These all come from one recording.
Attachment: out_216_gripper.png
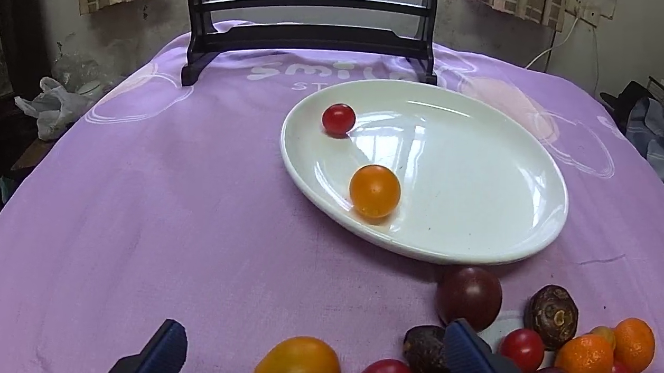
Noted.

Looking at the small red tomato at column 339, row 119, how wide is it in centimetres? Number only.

3.1

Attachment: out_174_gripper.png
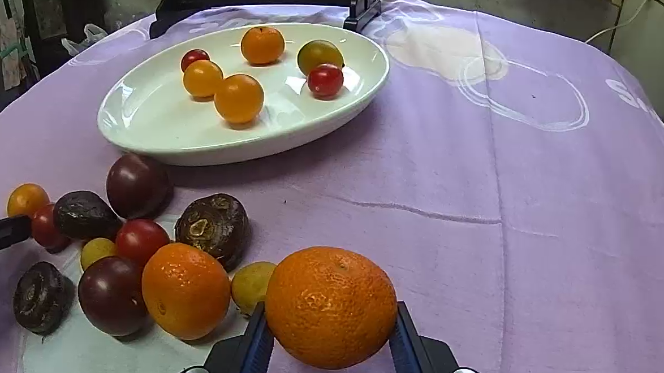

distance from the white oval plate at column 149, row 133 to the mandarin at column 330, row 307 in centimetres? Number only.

23.7

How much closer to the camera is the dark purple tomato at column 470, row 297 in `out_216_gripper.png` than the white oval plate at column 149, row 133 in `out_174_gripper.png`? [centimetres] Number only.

9.5

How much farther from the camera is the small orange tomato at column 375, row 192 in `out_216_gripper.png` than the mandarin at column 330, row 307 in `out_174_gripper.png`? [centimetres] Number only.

10.7

